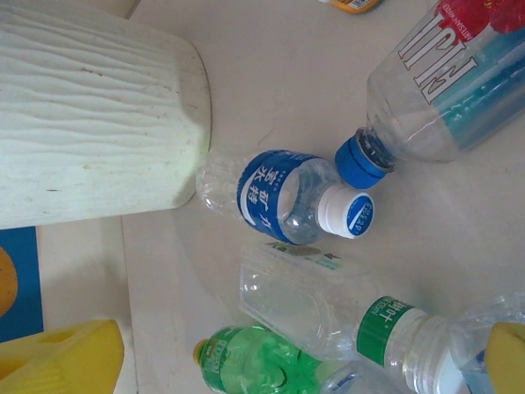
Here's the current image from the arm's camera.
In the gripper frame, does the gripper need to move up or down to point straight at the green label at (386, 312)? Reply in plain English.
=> In the gripper's own frame, the vertical direction toward the green label at (386, 312) is down.
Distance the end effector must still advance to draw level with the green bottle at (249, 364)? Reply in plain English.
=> In the gripper's forward direction, the gap from the tips to the green bottle at (249, 364) measures 13.1 centimetres.
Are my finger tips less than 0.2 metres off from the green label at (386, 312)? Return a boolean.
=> True
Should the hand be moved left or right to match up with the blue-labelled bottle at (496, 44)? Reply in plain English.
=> The side of the gripper that the blue-labelled bottle at (496, 44) is on is the right.
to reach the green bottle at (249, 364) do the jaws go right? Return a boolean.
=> False
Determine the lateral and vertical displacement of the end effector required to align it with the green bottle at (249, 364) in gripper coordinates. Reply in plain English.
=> To line the gripper up with the green bottle at (249, 364) in its own frame, it should move 4.1 centimetres left and 16.5 centimetres down.
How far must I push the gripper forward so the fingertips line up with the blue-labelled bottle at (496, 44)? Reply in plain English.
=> Looking down the gripper's axis, the fingertips are behind the blue-labelled bottle at (496, 44) by 8.6 centimetres.
